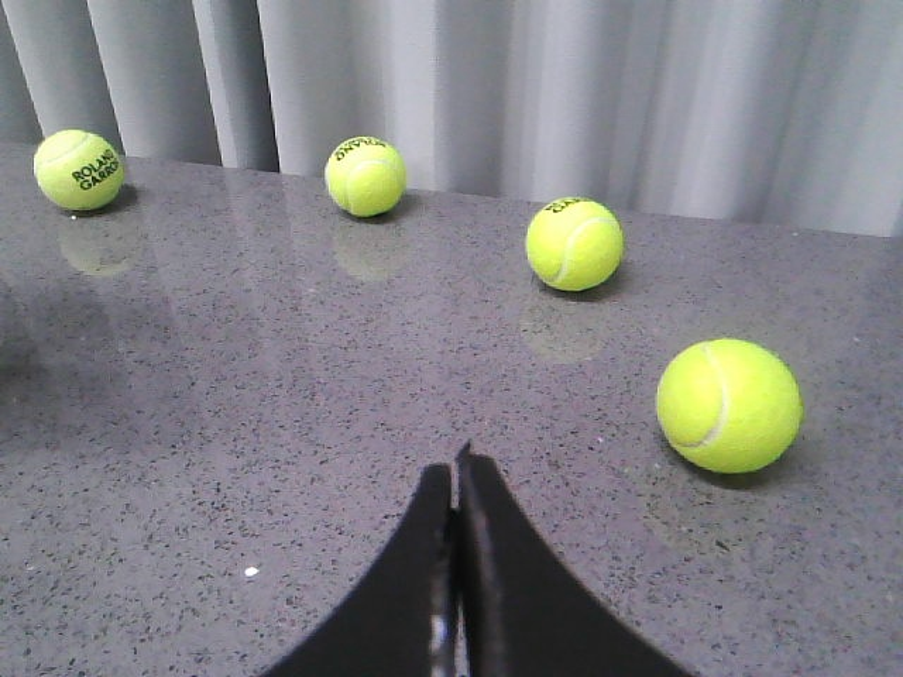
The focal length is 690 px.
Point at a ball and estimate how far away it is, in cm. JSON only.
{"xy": [728, 401], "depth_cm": 32.2}
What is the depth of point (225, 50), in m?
0.64
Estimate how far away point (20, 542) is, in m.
0.31
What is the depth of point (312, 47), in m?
0.63
